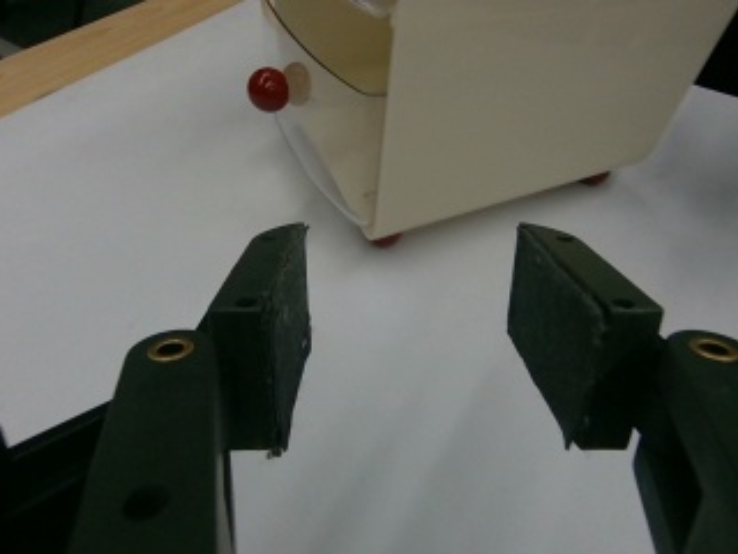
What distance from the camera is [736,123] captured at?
32.6 centimetres

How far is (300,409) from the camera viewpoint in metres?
0.178

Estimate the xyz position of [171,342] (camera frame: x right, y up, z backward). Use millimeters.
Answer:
(-30, -10, -76)

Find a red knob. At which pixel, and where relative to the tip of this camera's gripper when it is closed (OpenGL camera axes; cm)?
(268, 86), offset (-5.3, 8.1, -9.7)

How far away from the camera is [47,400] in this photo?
17.4 centimetres

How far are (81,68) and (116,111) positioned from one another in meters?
0.096

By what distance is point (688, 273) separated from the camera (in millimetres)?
234

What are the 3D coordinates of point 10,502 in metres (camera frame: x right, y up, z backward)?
(-0.044, -0.027, -0.061)

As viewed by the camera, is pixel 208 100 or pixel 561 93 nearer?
pixel 561 93

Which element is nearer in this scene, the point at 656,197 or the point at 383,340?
the point at 383,340

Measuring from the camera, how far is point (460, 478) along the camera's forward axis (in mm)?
165

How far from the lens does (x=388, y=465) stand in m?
0.167

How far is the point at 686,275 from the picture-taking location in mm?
232

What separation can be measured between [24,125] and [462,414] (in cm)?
27.5

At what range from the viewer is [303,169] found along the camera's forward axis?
10.45 inches

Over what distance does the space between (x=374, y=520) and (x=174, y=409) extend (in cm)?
11.4

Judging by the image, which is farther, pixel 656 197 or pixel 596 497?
pixel 656 197

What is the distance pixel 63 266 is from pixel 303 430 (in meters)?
0.128
